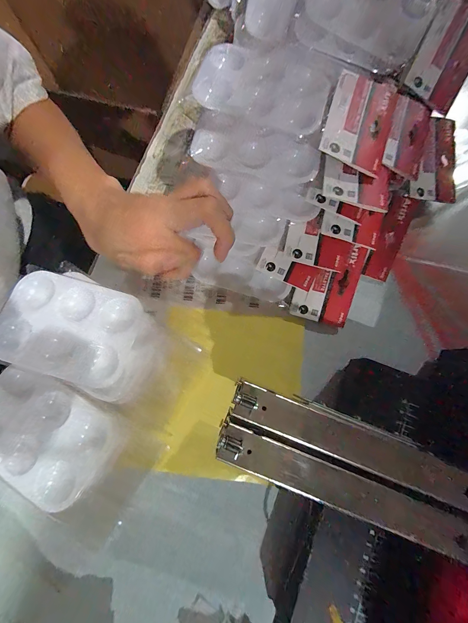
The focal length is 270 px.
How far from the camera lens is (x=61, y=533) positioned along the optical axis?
28.0 centimetres

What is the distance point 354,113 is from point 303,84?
5.9cm

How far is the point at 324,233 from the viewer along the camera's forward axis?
28.0 centimetres

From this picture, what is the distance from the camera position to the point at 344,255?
287mm

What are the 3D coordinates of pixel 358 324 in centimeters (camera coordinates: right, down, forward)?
(14.6, 1.5, 31.5)

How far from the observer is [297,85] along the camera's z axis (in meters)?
0.259

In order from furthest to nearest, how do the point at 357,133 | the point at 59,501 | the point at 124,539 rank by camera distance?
the point at 124,539, the point at 357,133, the point at 59,501

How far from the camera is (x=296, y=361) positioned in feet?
1.030

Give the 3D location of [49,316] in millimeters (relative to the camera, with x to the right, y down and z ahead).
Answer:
(-166, 4, 241)

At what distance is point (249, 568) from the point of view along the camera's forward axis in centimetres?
27.3

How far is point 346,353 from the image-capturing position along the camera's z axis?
0.313m

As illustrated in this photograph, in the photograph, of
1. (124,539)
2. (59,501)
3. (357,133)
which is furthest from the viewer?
(124,539)

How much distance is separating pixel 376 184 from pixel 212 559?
40.6cm

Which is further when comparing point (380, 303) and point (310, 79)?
point (380, 303)

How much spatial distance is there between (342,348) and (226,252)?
0.188 meters

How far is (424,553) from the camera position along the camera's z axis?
0.706 feet

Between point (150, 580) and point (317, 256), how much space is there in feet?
1.212

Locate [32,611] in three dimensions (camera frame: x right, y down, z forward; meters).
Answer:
(-0.198, 0.295, 0.269)

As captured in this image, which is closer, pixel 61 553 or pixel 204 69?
pixel 204 69

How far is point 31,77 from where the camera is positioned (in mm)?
247

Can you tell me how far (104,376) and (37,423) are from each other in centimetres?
7.9

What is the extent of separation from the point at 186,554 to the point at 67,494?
138 mm

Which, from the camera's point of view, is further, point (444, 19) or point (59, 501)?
point (444, 19)
